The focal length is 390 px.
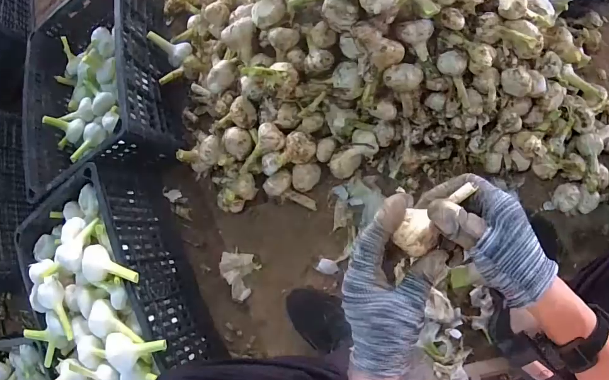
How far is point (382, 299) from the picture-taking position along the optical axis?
0.297m

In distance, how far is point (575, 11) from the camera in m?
0.742

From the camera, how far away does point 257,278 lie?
2.542 ft

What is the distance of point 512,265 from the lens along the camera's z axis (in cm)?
26.1

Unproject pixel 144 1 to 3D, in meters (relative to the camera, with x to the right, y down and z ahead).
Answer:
(-0.418, -0.464, 0.814)

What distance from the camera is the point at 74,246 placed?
60.2 centimetres

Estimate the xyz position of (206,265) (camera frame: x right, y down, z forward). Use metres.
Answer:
(-0.215, 0.152, 0.805)

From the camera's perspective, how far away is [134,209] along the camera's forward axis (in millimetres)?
716

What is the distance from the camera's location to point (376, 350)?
29.6 centimetres

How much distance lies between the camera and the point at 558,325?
259 millimetres

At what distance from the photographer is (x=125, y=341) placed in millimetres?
542

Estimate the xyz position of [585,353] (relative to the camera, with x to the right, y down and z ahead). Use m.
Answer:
(0.234, 0.136, 0.242)
